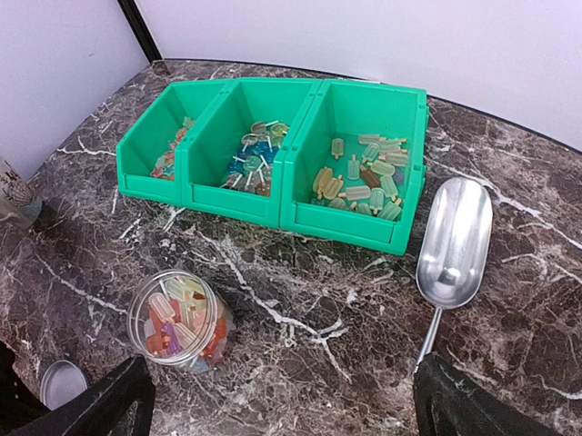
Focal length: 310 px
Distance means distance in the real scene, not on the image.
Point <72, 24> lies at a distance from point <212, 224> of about 26.0in.
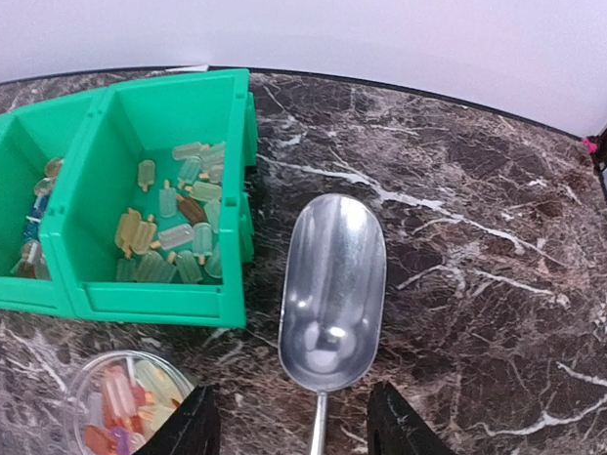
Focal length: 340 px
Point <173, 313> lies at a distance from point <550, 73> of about 18.0in.
